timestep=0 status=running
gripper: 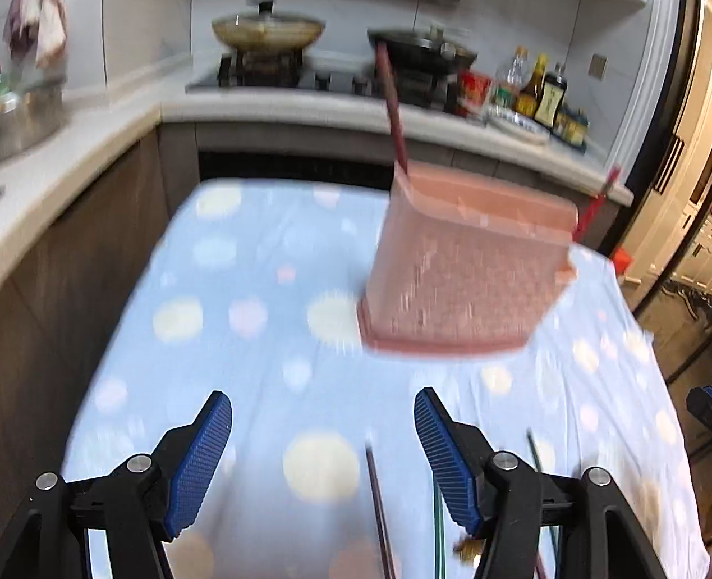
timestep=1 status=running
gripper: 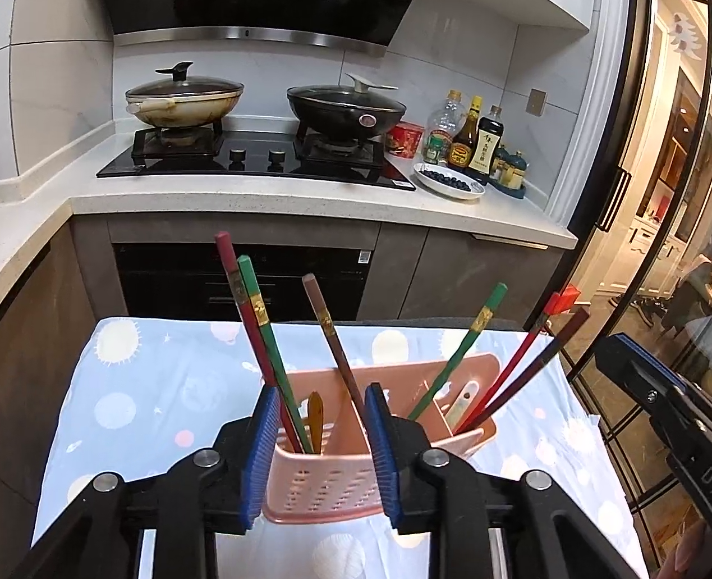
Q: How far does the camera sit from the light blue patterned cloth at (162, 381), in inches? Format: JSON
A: {"answer_in": 13}
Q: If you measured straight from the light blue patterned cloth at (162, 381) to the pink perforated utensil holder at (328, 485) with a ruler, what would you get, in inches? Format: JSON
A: {"answer_in": 9}
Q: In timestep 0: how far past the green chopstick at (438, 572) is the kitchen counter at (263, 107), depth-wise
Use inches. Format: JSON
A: {"answer_in": 18}
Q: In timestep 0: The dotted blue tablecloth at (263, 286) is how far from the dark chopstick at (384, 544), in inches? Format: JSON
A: {"answer_in": 10}
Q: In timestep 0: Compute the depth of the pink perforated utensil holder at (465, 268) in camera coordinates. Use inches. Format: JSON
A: {"answer_in": 9}
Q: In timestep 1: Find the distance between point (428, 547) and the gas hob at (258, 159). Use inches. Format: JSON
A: {"answer_in": 33}
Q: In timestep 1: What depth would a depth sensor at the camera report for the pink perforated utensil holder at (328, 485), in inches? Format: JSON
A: {"answer_in": 8}
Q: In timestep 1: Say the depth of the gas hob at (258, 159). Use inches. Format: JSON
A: {"answer_in": 31}
